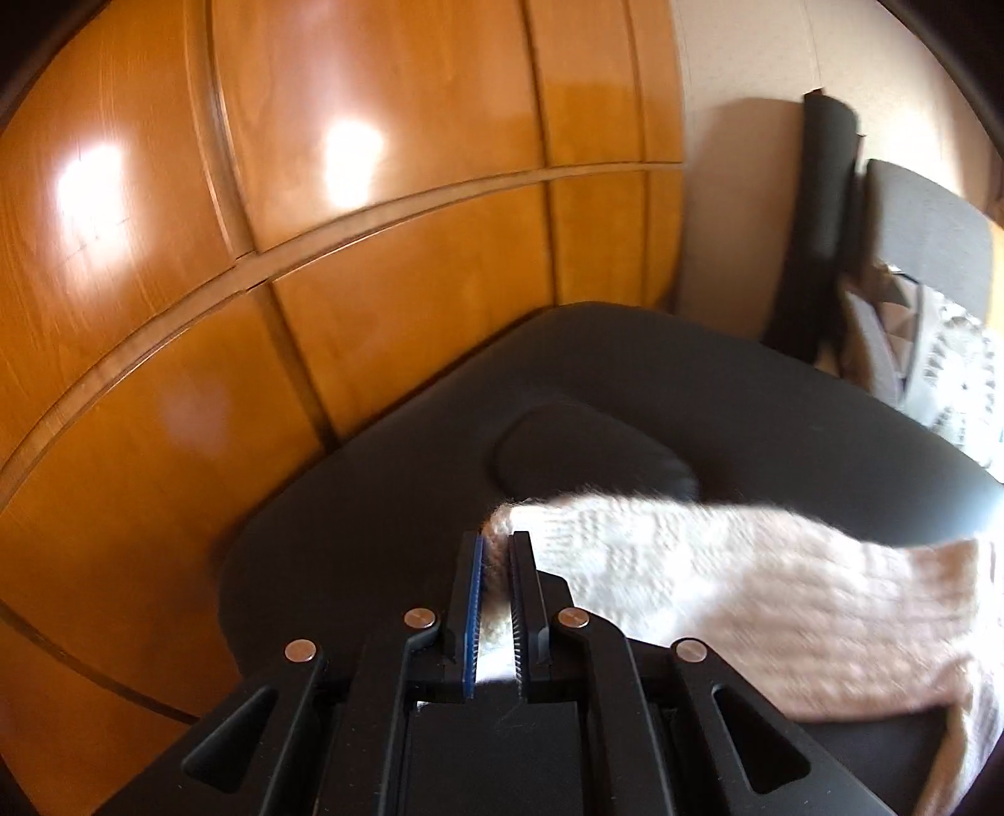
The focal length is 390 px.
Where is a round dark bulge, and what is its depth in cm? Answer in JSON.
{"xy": [576, 445], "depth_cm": 29.0}
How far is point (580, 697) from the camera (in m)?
0.063
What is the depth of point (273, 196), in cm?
20.5
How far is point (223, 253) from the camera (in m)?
0.198
